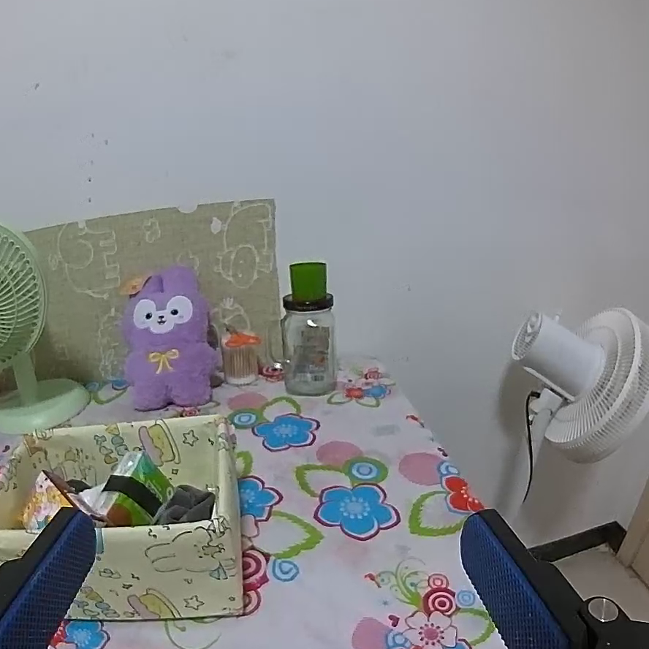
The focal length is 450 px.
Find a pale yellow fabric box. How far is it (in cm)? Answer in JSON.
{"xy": [161, 572], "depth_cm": 27.7}
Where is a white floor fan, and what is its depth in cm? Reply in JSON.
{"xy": [599, 370], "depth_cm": 61.9}
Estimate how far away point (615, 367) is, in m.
0.584
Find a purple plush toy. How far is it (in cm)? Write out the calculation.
Position in the image: (172, 361)
Opposite edges: (127, 340), (207, 334)
Apparent size = √((207 - 127)² + (340 - 334)²) = 80 px
Real size ≈ 12.2 cm
Distance = focal length × real size / apparent size = 450 × 12.2 / 80 = 68.6 cm
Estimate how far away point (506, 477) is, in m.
0.939
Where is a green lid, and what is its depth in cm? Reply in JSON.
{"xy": [307, 278], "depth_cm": 60.1}
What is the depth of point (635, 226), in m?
0.722
